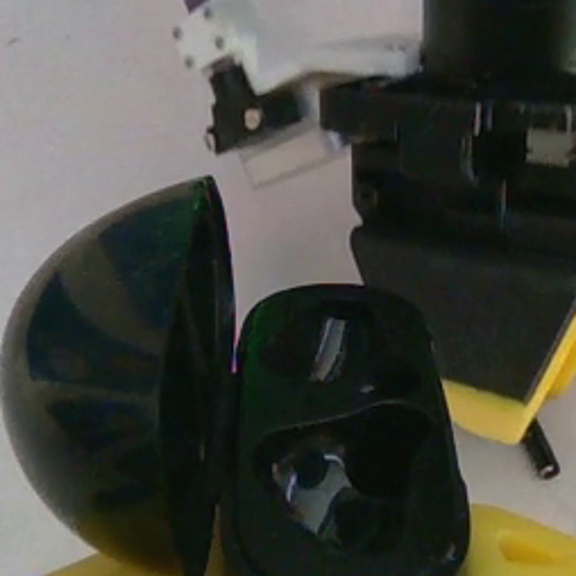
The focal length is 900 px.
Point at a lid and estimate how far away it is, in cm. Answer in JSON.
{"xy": [119, 334], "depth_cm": 6.7}
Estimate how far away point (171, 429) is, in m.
0.066
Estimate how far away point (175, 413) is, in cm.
6.8
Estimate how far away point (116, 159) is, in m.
0.355
